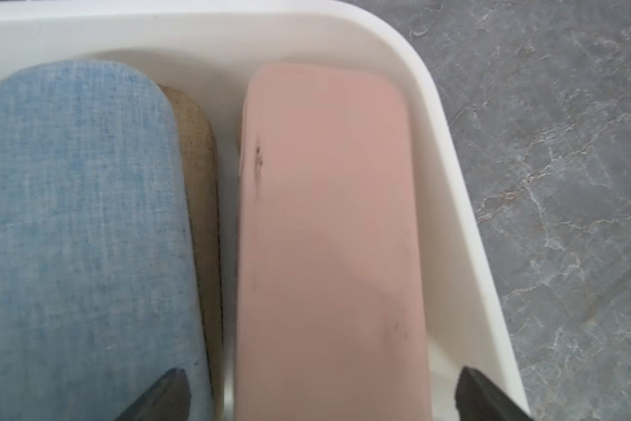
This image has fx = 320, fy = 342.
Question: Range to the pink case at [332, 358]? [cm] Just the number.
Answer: 10.6

